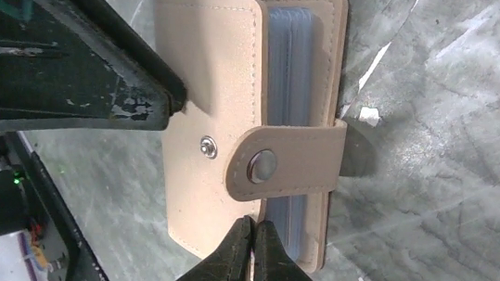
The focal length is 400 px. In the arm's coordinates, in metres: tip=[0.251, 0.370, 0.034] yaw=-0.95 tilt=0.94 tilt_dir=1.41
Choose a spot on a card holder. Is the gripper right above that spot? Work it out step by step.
Card holder: at (240, 161)
Where the gripper would land: (296, 213)
Gap right in the picture ≈ 0.021 m, ignoring height (the point only appears left of the landing spot because of the viewpoint)
Gap up in the picture ≈ 0.033 m
Picture right, in the arm's axes = (cos(yaw), sin(yaw)) = (cos(-0.95), sin(-0.95)) = (0.582, -0.813)
Picture up, in the arm's axes = (-sin(yaw), cos(yaw)) = (0.813, 0.582)
Move = gap right × picture right + gap up × picture up = 0.021 × (0.582, -0.813) + 0.033 × (0.813, 0.582) = (0.039, 0.002) m
Target = tip + move = (0.251, 0.370) + (0.039, 0.002) = (0.290, 0.372) m
Distance to move = √(0.039² + 0.002²) = 0.039 m
Lined up (within 0.02 m)? 0.039 ≥ 0.02, so no
